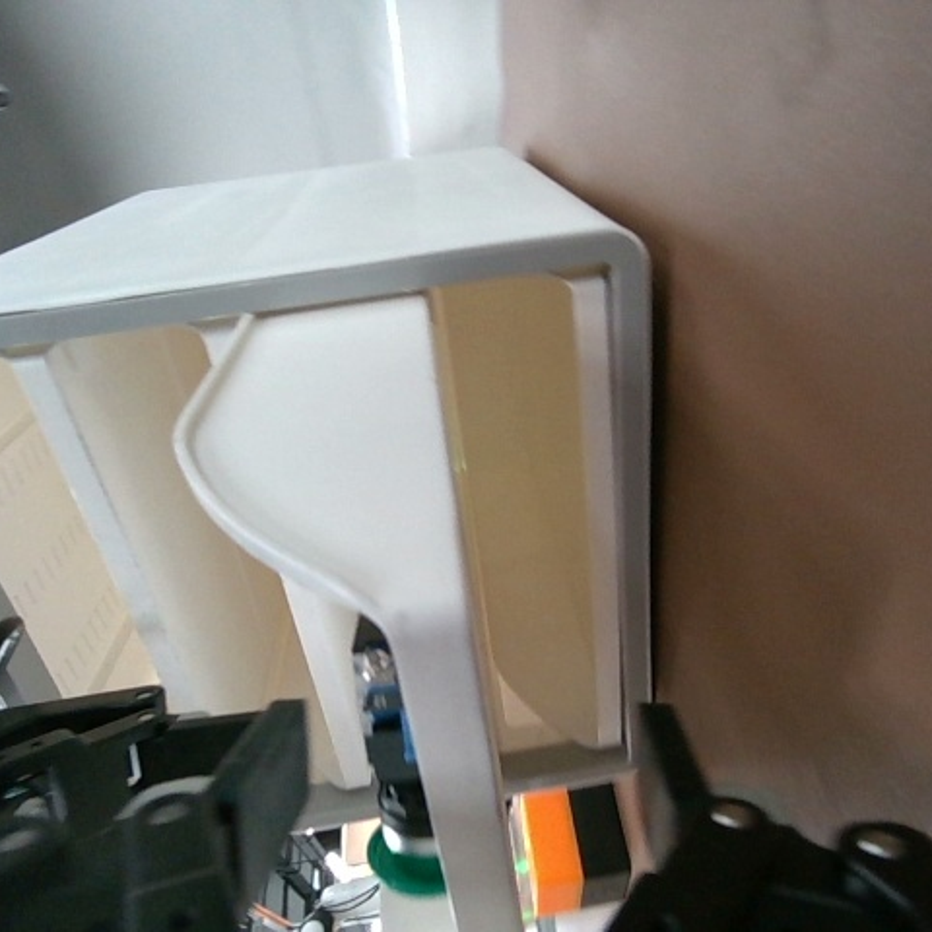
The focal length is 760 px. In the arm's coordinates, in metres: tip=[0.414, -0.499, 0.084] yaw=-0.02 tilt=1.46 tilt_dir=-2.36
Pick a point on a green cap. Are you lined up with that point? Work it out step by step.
Green cap: at (408, 865)
Going straight down, the gripper lands at: (857, 690)
Offset right in the picture ≈ 0.002 m
Offset up in the picture ≈ -0.070 m
Picture right, in the arm's axes = (cos(yaw), sin(yaw)) = (cos(-0.02), sin(-0.02)) = (1.000, -0.020)
Picture up, in the arm's axes = (-sin(yaw), cos(yaw)) = (0.020, 1.000)
Move = offset right × picture right + offset up × picture up = 0.002 × (1.000, -0.020) + (-0.070) × (0.020, 1.000) = (0.001, -0.070) m
New position = tip + move = (0.414, -0.499) + (0.001, -0.070) = (0.415, -0.569) m
Length of the move = √(0.001² + (-0.070)²) = 0.070 m
Lined up (within 0.02 m)? 0.070 ≥ 0.02, so no
